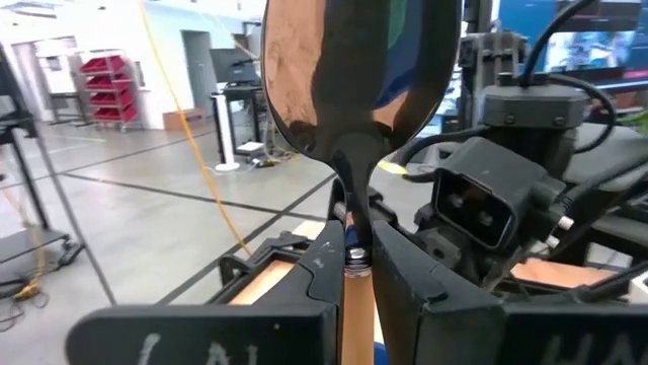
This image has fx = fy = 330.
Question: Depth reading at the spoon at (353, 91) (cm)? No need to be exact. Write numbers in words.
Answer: nine centimetres

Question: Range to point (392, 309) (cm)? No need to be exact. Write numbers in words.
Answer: eight centimetres

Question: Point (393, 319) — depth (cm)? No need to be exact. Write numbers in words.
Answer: eight centimetres

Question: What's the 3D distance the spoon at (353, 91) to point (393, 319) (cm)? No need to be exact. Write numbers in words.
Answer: six centimetres

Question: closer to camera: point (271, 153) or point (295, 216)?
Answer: point (295, 216)

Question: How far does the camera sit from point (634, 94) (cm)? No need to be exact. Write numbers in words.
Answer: one hundred one centimetres

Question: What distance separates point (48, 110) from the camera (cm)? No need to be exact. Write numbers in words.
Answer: five hundred thirty-one centimetres

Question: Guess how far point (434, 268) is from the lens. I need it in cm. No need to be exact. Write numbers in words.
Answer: seven centimetres

